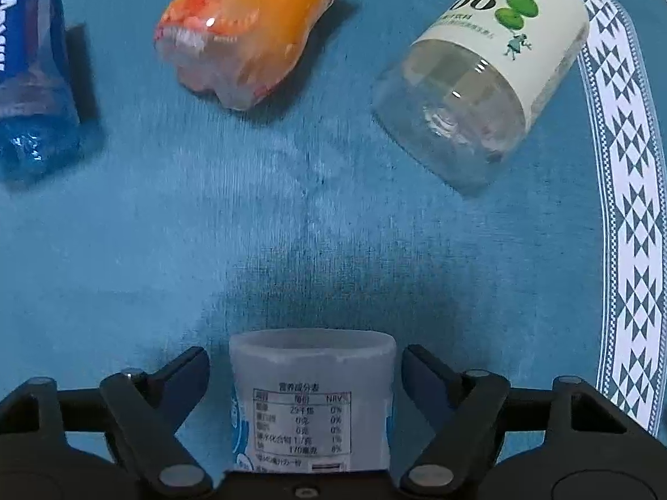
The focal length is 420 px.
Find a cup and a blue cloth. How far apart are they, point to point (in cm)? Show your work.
Cup: at (313, 393), depth ≈ 12.1 cm
Blue cloth: at (200, 222), depth ≈ 18.6 cm
Gap across the image ≈ 7.5 cm
Depth gap = 18.6 − 12.1 = 6.5 cm
Straight-line distance = √(gap across the image² + depth gap²) = √(7.5² + 6.5²) = 9.9 cm
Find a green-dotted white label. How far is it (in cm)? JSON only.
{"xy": [524, 17], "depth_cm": 13.3}
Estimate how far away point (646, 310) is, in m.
0.193
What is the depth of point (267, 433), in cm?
12.4
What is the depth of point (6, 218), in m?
0.182
